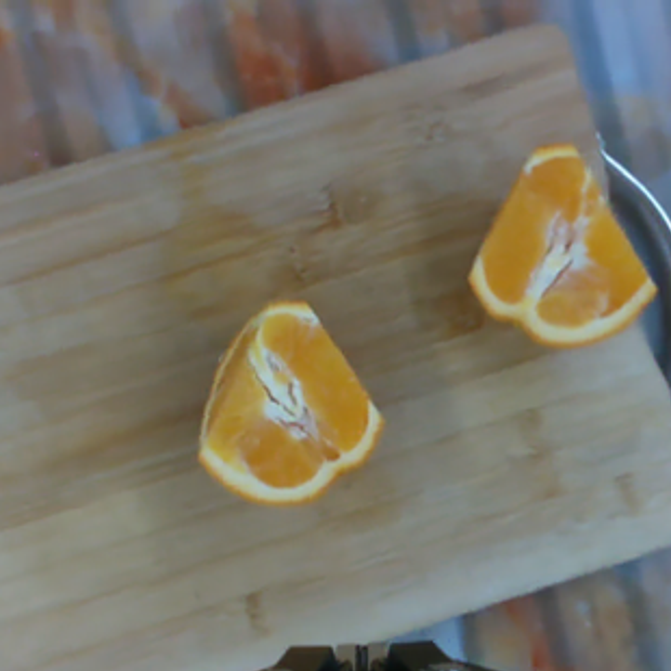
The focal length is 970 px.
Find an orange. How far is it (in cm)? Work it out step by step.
Location: (559, 278)
Endpoints: (511, 190), (593, 340)
Apparent span = √((593 - 511)² + (340 - 190)²) = 171 px
Physical span ≈ 7.0 cm
Depth = focal length × physical span / apparent span = 970 × 7.0 / 171 = 39.7 cm
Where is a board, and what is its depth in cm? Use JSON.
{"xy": [40, 306], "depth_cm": 41.8}
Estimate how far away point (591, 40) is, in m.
0.441
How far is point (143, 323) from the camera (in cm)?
42.1
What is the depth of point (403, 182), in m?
0.423
